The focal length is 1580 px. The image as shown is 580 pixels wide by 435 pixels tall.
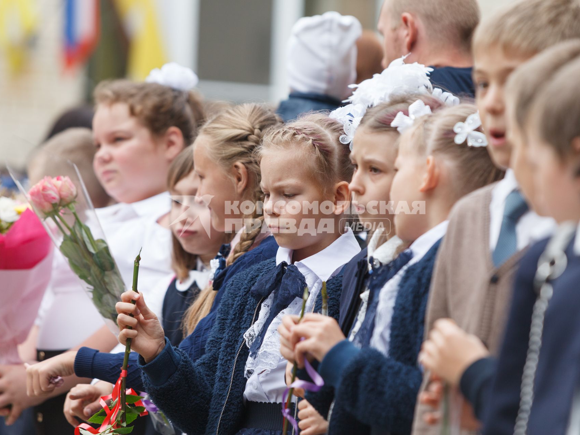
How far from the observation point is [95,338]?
7.57 m

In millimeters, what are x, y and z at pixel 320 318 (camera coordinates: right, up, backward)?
(80, -265, -4144)

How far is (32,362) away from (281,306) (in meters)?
3.16

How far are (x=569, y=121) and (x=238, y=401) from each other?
9.01 ft

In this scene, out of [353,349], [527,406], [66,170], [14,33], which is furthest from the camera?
[14,33]

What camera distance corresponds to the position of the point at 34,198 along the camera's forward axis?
6.40 m

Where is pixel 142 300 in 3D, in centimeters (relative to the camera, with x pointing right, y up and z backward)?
(-50, -28, -533)

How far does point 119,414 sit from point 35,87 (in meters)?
15.0

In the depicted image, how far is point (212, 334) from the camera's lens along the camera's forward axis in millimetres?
5770

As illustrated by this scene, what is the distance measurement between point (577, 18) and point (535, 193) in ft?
2.48

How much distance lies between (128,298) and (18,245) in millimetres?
2245

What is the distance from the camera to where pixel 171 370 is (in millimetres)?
5388

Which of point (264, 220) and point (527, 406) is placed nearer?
point (527, 406)

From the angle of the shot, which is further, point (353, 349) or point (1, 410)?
point (1, 410)

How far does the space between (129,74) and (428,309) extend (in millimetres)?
16720

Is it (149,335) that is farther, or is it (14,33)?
(14,33)

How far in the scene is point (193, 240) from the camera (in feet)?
23.0

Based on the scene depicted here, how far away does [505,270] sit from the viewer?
3.43m

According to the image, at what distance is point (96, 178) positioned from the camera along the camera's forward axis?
31.4 ft

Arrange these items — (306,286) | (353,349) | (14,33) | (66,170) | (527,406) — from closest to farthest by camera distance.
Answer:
(527,406)
(353,349)
(306,286)
(66,170)
(14,33)

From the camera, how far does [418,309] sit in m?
3.97

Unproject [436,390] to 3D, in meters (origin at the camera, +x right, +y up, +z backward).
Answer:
(0.32, -0.38, -3.47)

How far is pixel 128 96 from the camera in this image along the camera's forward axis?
8.63 meters
